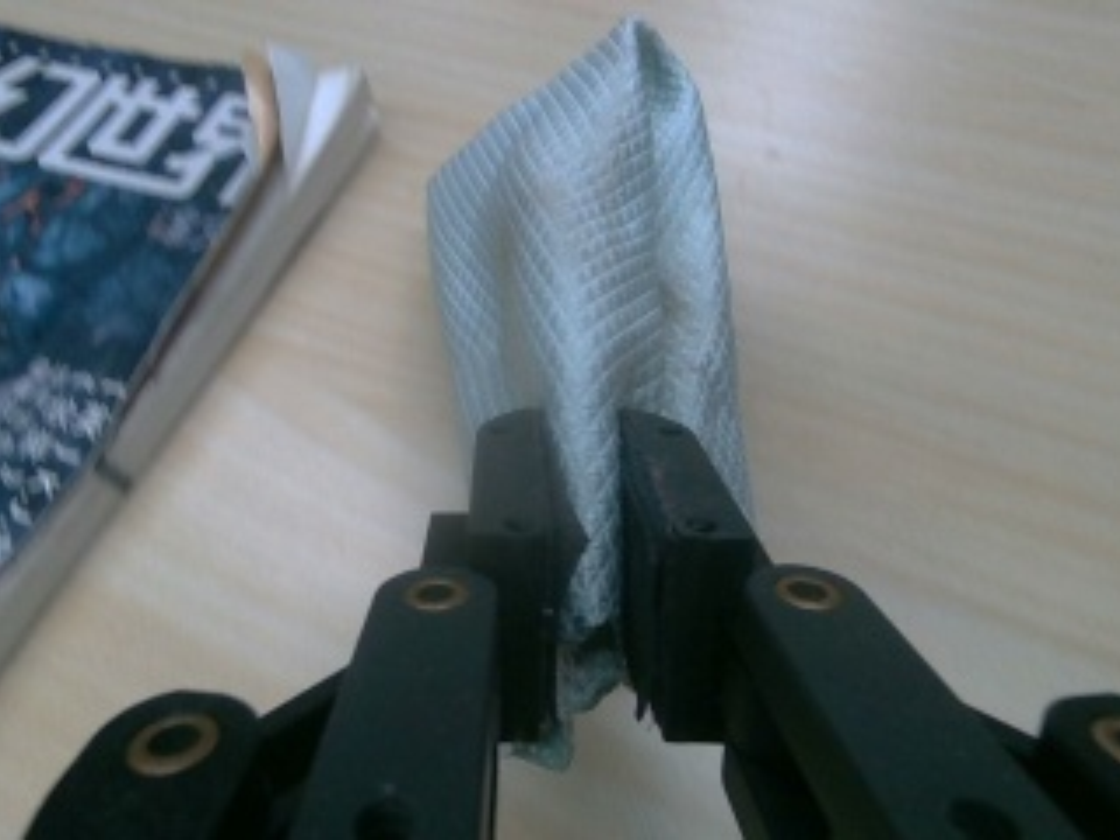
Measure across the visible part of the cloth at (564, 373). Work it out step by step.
True size ~ 5.1 cm
Opposite edges: (455, 392), (731, 346)
Apparent size = sqrt((731 - 455)**2 + (392 - 346)**2) = 280 px
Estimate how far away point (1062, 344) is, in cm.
17.8
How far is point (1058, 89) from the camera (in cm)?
22.2
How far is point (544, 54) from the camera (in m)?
0.246
